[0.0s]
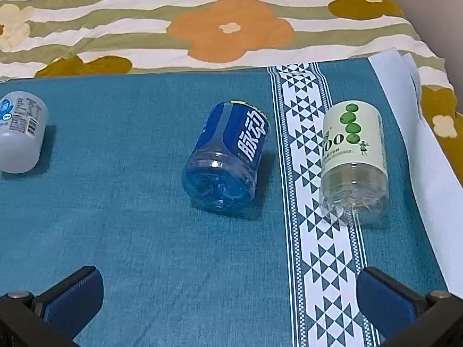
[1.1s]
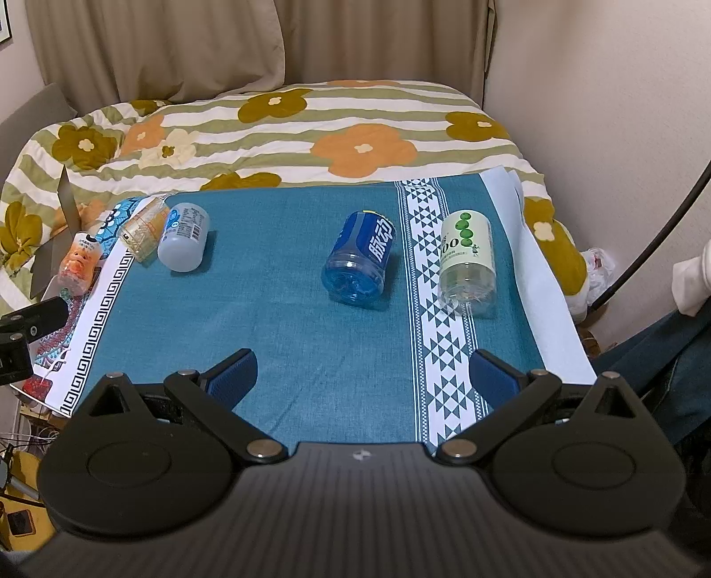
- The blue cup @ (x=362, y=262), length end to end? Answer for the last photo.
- 10.4 centimeters
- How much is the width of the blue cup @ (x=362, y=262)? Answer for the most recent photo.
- 5.9 centimeters
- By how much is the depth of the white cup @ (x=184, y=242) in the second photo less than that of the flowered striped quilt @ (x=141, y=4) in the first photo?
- 61.6 centimeters
